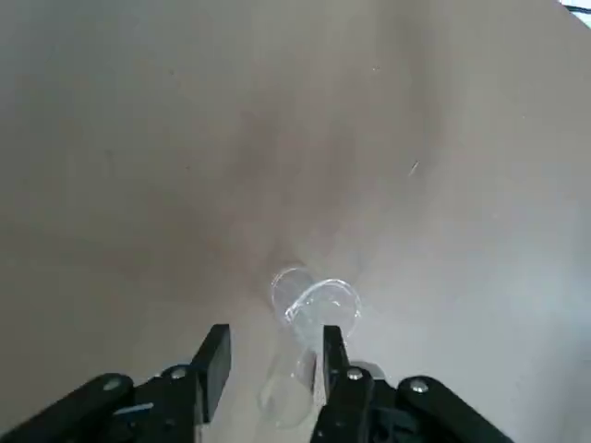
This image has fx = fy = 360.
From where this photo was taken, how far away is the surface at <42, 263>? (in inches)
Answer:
Approx. 8.6 inches.
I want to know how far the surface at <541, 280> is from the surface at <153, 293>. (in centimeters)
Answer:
Approx. 39.5 centimeters.
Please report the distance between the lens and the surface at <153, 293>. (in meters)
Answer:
Approx. 0.245 meters.
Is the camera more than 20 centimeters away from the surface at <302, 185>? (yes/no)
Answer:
Yes.
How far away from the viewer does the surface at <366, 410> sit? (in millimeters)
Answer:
Approx. 85 millimeters.
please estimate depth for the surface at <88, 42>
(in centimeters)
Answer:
Approx. 21.6 centimeters.
